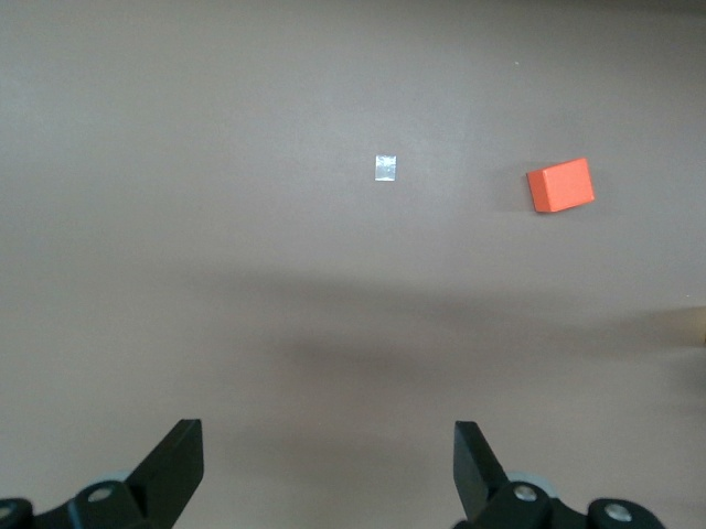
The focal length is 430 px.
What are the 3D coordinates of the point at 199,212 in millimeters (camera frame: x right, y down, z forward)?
(-198, -72, 538)

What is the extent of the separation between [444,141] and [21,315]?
596 millimetres

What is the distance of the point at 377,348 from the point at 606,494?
369 millimetres

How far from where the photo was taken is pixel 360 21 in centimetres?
50.0

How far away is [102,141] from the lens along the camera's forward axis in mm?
530

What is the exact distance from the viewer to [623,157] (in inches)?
20.13

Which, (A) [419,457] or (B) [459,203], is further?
(A) [419,457]

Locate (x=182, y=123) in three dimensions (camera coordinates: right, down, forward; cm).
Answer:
(-21.4, -17.9, 52.3)

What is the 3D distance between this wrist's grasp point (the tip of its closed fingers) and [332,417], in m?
0.43

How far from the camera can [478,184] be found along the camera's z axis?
0.52 meters

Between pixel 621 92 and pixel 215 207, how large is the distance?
51.0 cm

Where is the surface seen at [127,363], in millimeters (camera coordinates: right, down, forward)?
(-307, 126, 570)

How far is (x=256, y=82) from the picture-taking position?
0.51 m

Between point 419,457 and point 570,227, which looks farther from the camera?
point 419,457

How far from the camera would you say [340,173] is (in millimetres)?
525

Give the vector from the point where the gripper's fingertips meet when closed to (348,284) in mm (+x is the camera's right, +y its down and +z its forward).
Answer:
(0, -42, 381)

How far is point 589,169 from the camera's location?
0.52 metres

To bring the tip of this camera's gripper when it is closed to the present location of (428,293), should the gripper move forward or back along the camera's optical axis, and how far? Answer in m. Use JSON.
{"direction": "forward", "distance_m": 0.379}

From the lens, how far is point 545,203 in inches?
19.15

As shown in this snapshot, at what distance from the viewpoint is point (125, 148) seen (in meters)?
0.53

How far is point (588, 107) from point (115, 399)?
2.340ft

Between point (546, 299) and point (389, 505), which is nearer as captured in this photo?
point (546, 299)

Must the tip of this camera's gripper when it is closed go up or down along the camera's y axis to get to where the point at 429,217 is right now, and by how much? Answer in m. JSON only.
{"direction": "up", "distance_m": 0.126}

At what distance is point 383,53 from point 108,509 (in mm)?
519

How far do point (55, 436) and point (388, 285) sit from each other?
1.665 ft
